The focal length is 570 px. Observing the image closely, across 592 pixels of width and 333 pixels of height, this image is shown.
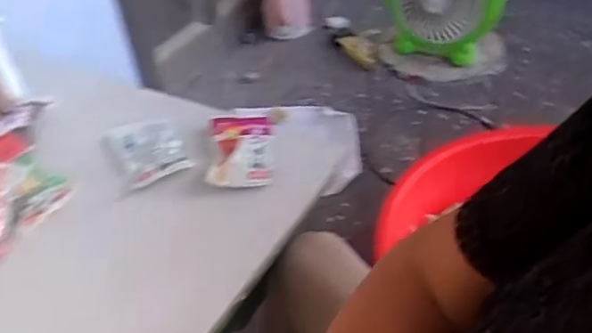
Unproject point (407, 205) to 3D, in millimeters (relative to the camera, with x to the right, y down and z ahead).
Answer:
(210, 73, 1080)

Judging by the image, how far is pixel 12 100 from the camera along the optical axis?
787mm

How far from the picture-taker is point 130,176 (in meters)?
0.697

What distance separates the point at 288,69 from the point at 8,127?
3.503 feet

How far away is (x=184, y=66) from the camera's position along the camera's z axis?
1.661 metres

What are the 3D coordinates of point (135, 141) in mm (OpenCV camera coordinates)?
(-213, -34, 757)

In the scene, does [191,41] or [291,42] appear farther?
[291,42]

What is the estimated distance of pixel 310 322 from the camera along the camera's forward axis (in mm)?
601

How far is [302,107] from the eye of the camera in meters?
1.602

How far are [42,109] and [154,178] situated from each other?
262mm

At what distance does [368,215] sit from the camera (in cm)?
127.2

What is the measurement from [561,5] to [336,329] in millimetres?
1537

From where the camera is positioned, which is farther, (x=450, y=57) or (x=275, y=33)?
(x=275, y=33)

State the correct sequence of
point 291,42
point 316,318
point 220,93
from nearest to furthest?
point 316,318 < point 220,93 < point 291,42

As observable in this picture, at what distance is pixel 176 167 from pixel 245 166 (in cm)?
8.4

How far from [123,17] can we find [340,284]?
1609 mm

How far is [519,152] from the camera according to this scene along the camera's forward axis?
1.153 m

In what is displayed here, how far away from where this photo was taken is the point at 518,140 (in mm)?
1158

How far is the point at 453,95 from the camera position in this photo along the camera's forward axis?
5.045 feet

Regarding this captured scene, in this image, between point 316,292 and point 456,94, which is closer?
point 316,292

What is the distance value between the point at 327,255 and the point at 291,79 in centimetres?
114.4

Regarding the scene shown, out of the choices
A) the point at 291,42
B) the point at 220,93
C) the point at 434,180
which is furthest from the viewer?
the point at 291,42

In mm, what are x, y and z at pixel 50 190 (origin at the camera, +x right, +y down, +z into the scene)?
(-298, 29, 692)
